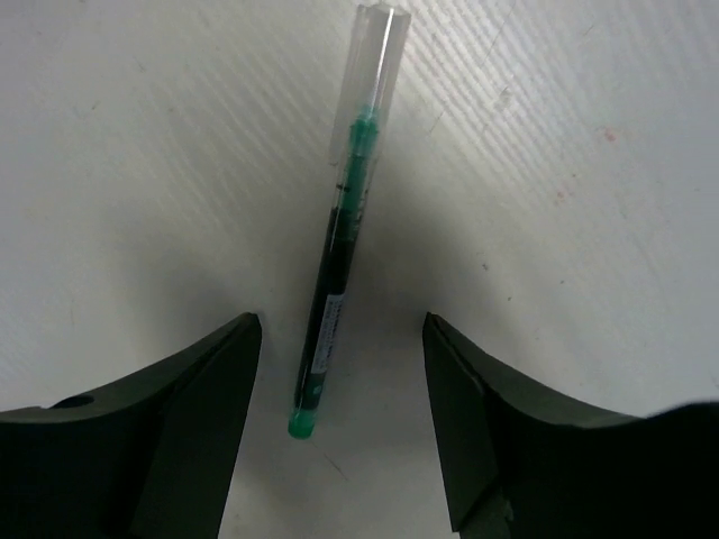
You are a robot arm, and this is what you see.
For the fingers to line up with the green marker, the hand should shift 12 millimetres right.
The fingertips would draw even with the green marker after a forward move of 50 millimetres.
